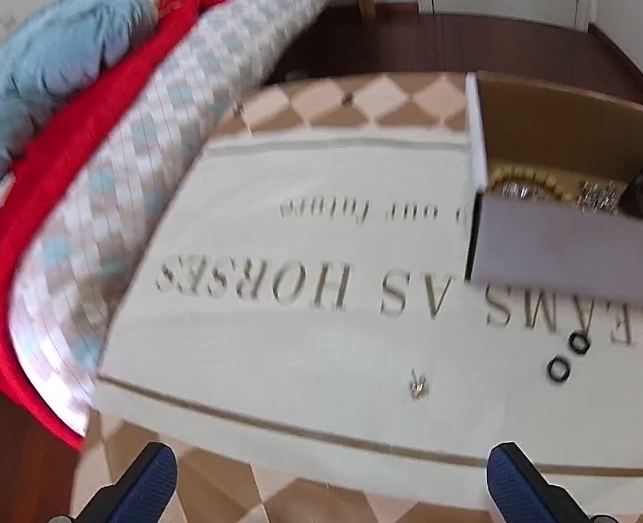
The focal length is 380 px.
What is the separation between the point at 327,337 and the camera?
0.206m

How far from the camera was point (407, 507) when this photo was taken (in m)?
0.143

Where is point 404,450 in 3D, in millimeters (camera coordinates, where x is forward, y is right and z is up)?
(160, 39, -88)

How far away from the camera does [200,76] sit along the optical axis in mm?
485

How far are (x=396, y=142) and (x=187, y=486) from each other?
0.929 feet

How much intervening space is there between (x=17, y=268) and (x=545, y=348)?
427 mm

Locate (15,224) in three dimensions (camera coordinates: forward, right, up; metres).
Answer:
(0.299, -0.315, 0.056)

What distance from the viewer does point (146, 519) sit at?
0.074 meters

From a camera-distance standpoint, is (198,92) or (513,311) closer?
(513,311)

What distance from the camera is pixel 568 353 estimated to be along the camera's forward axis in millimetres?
168

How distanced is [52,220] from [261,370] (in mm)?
288

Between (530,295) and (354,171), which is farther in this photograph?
(354,171)

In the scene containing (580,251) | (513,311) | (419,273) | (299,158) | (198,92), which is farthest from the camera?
(198,92)

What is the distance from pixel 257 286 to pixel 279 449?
104 mm

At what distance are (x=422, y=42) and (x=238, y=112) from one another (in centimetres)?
142.1

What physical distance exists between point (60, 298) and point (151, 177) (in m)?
0.164

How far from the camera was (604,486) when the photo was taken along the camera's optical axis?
0.398 ft

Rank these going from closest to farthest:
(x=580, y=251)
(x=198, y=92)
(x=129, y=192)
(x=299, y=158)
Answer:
1. (x=580, y=251)
2. (x=299, y=158)
3. (x=129, y=192)
4. (x=198, y=92)

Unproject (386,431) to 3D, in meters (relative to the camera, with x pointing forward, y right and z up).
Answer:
(0.168, 0.032, -0.081)

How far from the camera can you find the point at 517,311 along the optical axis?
0.189m

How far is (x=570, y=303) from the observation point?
0.184m

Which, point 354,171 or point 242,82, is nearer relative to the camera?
point 354,171

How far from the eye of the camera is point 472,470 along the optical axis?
146 mm
